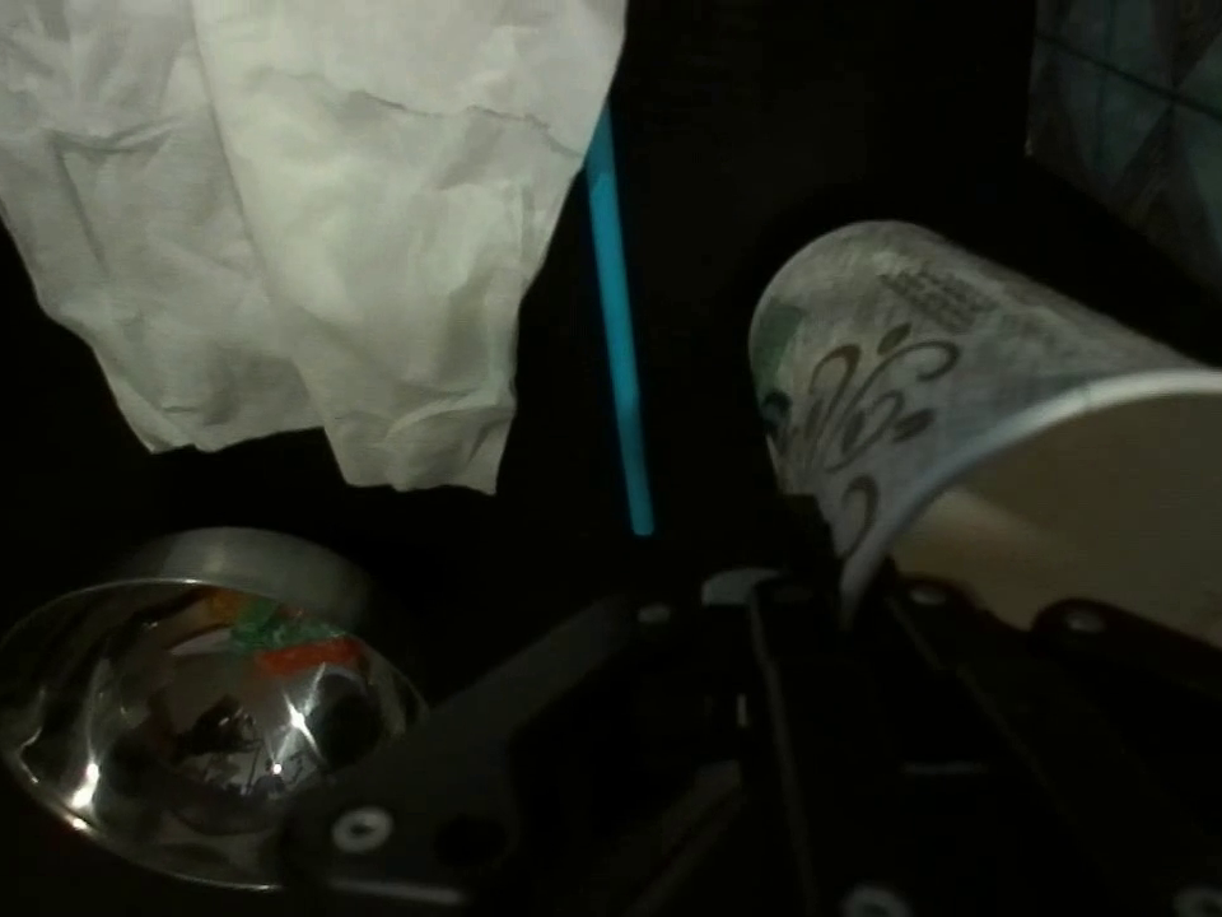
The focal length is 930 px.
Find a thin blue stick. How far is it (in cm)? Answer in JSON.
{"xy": [598, 157], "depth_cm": 22.7}
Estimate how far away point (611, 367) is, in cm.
25.9
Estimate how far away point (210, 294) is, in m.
0.24
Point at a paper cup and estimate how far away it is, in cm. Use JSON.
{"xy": [1085, 501], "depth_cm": 19.5}
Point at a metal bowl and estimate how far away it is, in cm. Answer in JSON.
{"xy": [191, 689], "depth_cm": 27.4}
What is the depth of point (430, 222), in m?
0.22
